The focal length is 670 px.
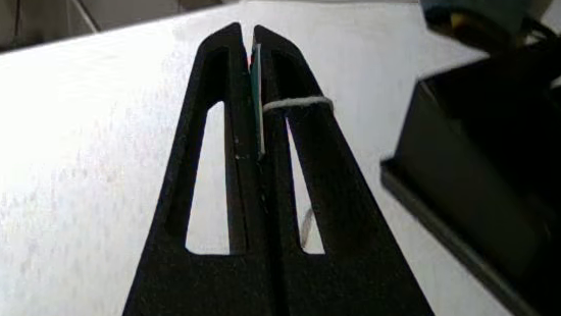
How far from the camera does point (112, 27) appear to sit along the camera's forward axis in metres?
1.20

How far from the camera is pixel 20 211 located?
1.414ft

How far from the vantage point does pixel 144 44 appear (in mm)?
585

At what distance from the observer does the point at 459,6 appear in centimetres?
63.1

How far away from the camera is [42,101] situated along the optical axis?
51.3cm

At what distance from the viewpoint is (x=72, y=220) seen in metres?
0.43

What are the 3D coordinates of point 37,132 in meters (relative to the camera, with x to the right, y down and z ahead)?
(-0.184, -0.019, 0.487)

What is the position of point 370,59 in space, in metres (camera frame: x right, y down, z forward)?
(0.079, -0.089, 0.607)

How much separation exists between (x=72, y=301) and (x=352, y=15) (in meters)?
0.40

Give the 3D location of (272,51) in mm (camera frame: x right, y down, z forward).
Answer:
(-1, -18, 111)

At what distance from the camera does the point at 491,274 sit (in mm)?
428

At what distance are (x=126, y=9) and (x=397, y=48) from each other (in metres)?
0.62

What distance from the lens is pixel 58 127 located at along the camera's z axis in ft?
1.62

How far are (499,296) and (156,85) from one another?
0.29 metres

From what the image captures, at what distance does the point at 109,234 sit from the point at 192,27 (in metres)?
0.26

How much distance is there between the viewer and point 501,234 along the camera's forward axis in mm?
416

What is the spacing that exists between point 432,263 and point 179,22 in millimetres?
320

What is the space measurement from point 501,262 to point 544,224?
0.147ft
